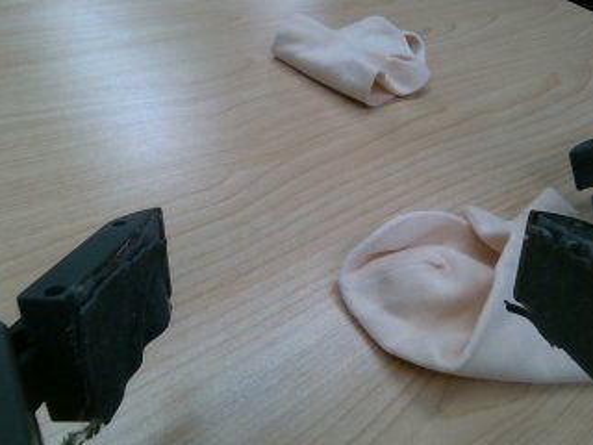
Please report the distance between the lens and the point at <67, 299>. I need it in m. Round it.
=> 0.06
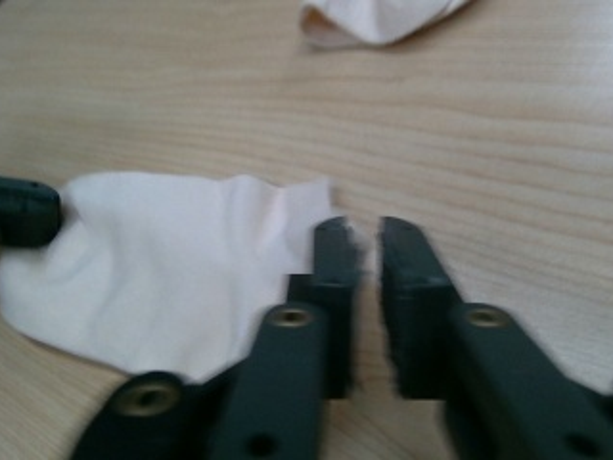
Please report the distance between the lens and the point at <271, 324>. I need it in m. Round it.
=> 0.07
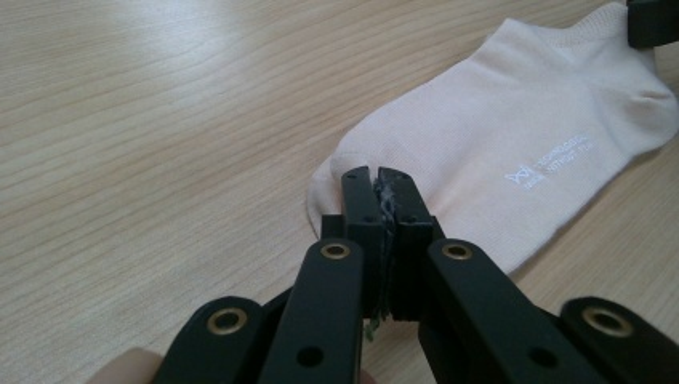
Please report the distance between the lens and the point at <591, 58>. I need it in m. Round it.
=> 0.18
